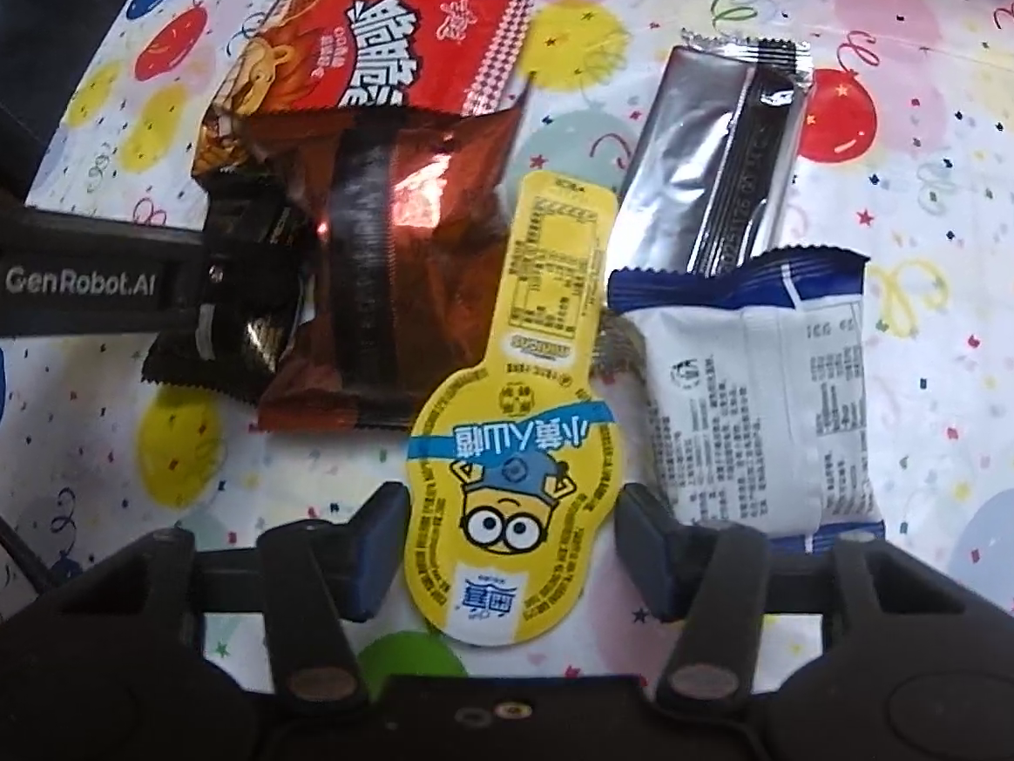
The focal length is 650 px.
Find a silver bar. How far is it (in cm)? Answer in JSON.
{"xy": [713, 162], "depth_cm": 17.4}
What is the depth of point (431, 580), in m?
0.140
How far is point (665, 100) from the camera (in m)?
0.186
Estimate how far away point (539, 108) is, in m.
0.216
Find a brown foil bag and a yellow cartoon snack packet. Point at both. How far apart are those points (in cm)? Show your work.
Brown foil bag: at (391, 275), depth ≈ 16.0 cm
Yellow cartoon snack packet: at (517, 502), depth ≈ 14.2 cm
Gap across the image ≈ 6.1 cm
Depth gap = 16.0 − 14.2 = 1.8 cm
Straight-line distance = √(gap across the image² + depth gap²) = √(6.1² + 1.8²) = 6.4 cm
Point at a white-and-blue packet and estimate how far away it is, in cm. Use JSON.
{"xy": [757, 397], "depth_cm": 14.3}
